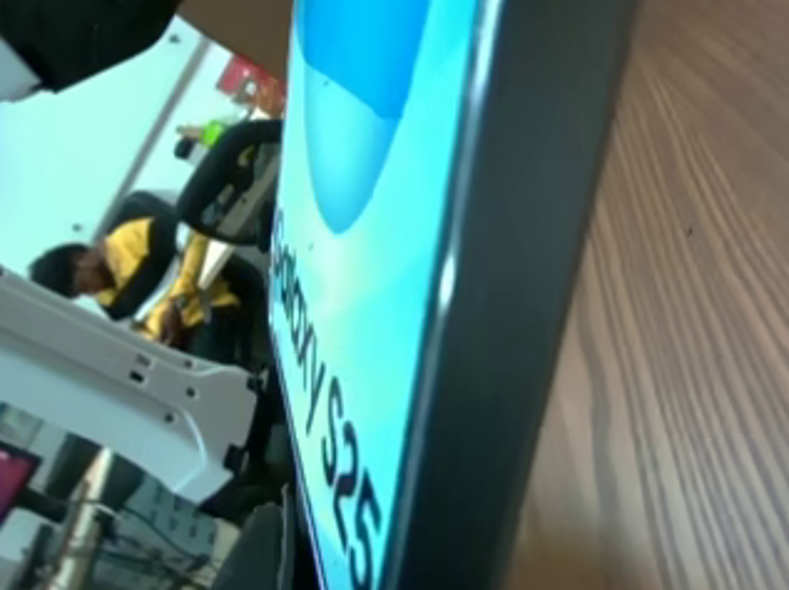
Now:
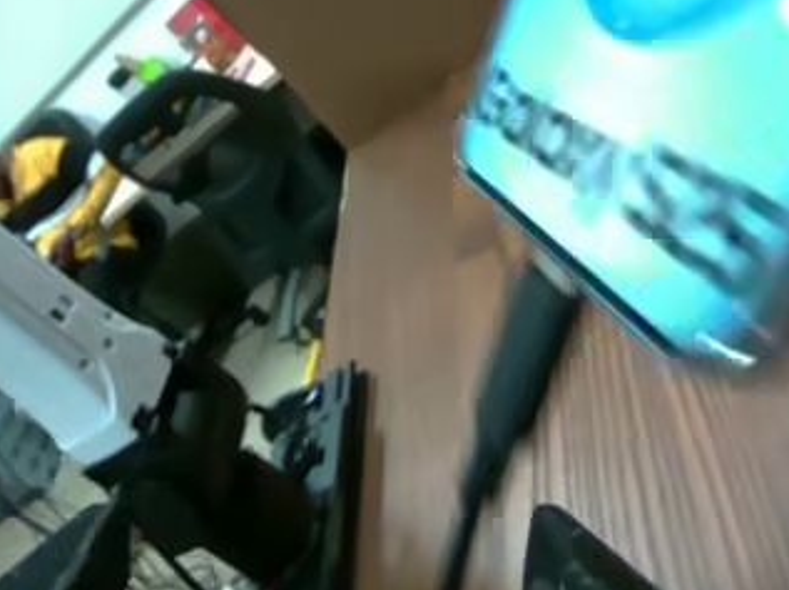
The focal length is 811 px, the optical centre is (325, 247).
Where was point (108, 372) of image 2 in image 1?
[193, 420]
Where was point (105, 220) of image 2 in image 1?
[202, 283]
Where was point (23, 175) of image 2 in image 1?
[119, 261]
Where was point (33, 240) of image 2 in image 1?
[142, 319]
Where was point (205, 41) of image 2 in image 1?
[255, 92]
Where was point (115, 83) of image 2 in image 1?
[182, 153]
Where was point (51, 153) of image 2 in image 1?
[139, 234]
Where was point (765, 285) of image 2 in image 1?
moved
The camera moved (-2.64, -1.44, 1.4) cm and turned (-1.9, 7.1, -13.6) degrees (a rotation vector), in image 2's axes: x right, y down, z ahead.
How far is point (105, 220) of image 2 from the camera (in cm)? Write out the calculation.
Match in image 1: (202, 283)
Lens distortion: small
Without the rotation = (202, 283) rotated by (1.9, -7.1, 13.6) degrees = (96, 214)
Shift in x = 96 - 105 = -9 px, too small to triangulate
Depth ≈ 242.5 cm
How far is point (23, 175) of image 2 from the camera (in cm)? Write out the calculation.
Match in image 1: (119, 261)
Lens distortion: small
Without the rotation = (119, 261) rotated by (1.9, -7.1, 13.6) degrees = (15, 171)
Shift in x = 15 - 23 = -8 px, too small to triangulate
Depth ≈ 261.8 cm
